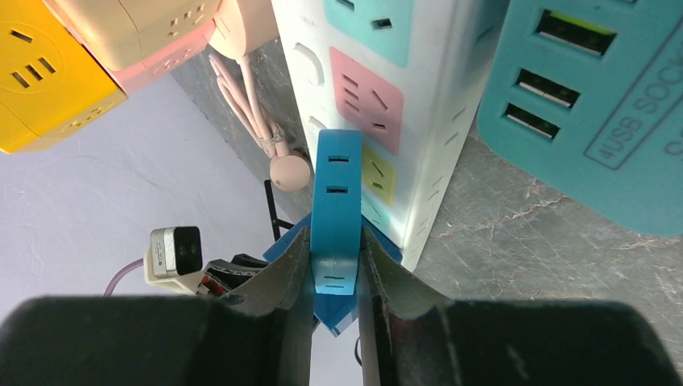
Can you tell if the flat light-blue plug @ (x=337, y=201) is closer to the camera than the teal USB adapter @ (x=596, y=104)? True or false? false
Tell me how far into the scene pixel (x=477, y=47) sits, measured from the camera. 8.3 centimeters or so.
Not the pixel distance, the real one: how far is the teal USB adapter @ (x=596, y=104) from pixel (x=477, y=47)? Roughly 3.0 centimeters in a straight line.
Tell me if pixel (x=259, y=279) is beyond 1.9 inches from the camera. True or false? true
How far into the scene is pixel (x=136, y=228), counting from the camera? It's about 62.1 centimeters away.
